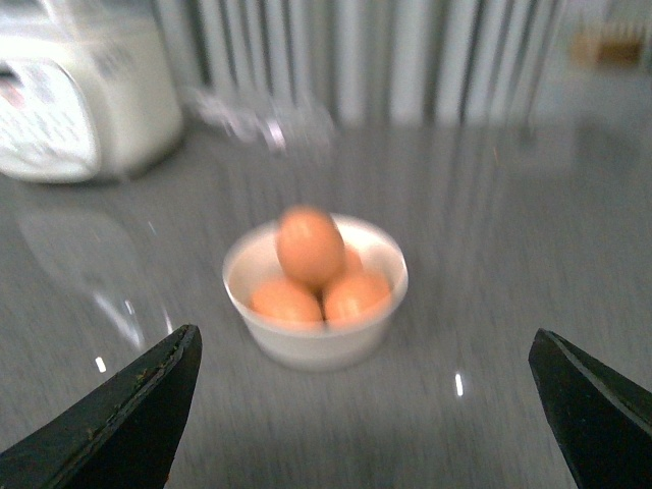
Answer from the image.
The point at <137, 136> appears at a camera distance of 47.9 cm.
Of the point at <85, 17> and the point at <413, 335>, the one with the larger depth is the point at <85, 17>.
Checking the point at <383, 366> against the point at <527, 70>, the farther from the camera turns out to be the point at <527, 70>.
Along the camera's viewing axis, the point at <436, 306> is 30.3 cm out.
Relative to the camera, the point at <196, 68> sits at a depth of 66.0 cm.
